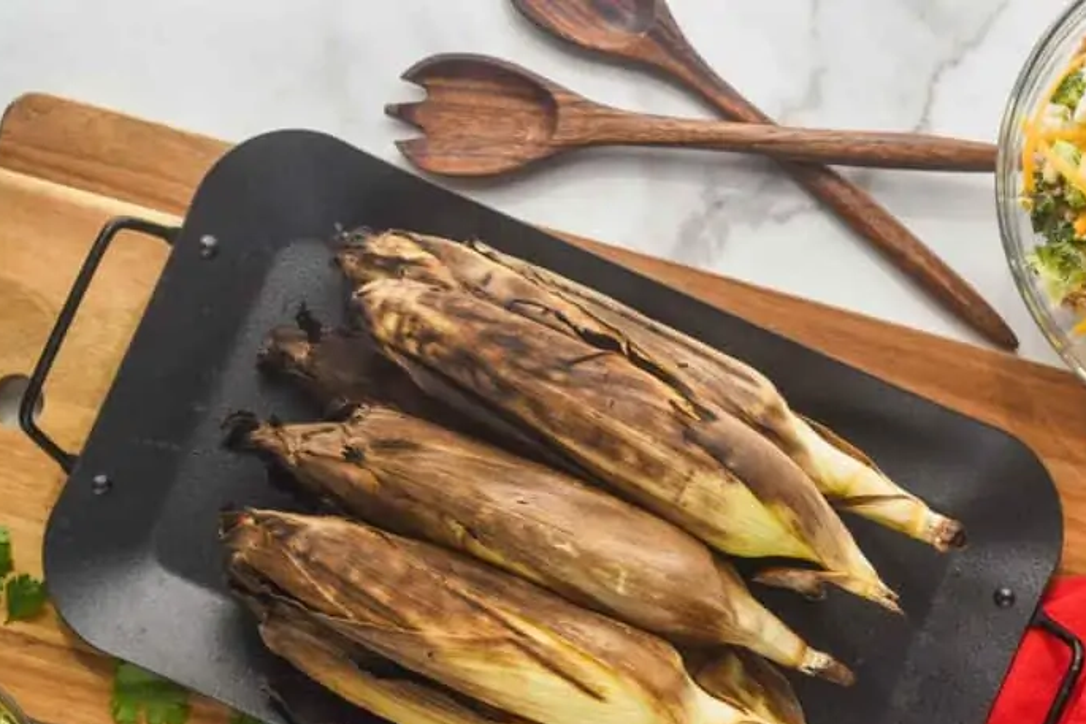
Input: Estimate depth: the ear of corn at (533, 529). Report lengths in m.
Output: The ear of corn at (533, 529) sits about 0.932m away.
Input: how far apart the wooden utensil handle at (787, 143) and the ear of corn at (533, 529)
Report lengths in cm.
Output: Looks like 21.1cm.
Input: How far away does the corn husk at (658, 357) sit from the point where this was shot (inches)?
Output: 37.0in from the camera.
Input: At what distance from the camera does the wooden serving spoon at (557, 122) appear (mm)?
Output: 1022mm from the camera.
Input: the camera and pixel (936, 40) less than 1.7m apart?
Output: yes
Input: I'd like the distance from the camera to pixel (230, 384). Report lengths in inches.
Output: Close to 39.9in.
